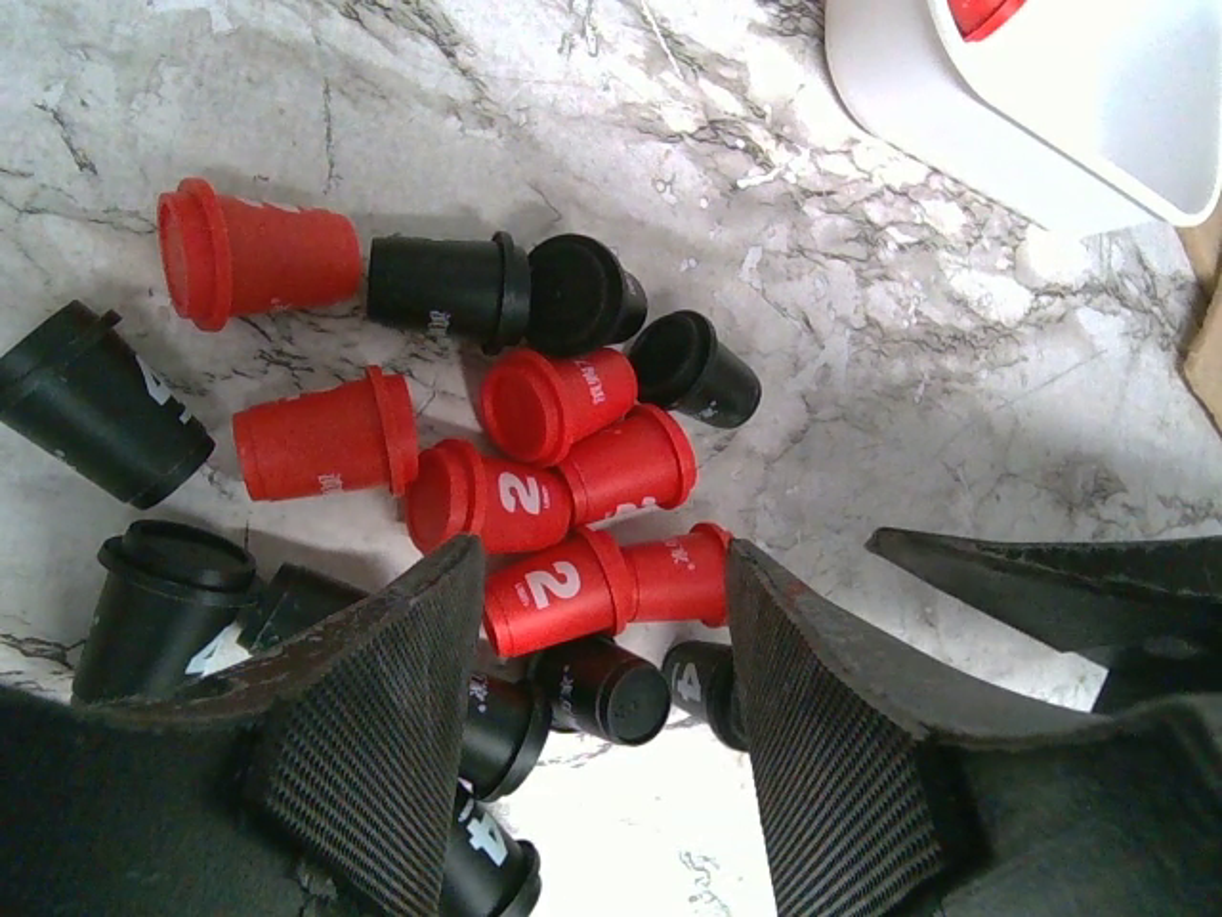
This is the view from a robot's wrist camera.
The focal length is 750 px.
how far between the red coffee capsule @ (541, 405) and the black coffee capsule @ (79, 392)
I need it in inches. Round it.
=> ~4 inches
Compare the depth of the black coffee capsule @ (79, 392) and the red coffee capsule @ (541, 405). Which is farther?
=> The red coffee capsule
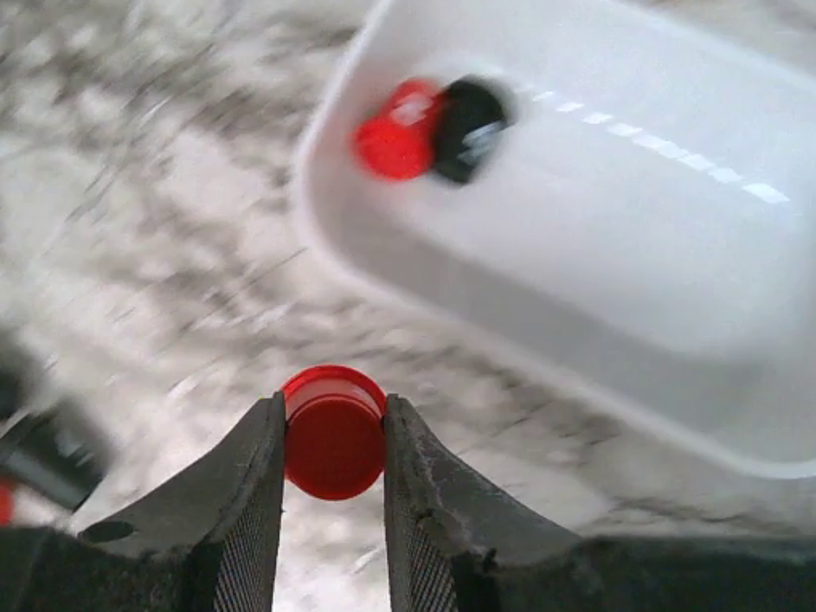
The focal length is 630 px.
how far between the red coffee capsule @ (334, 455) and the black capsule @ (474, 118)
I need it in inches. Round it.
=> ~8 inches
Compare the depth of the black capsule @ (474, 118) and the red coffee capsule @ (334, 455). Which is farther?
=> The black capsule
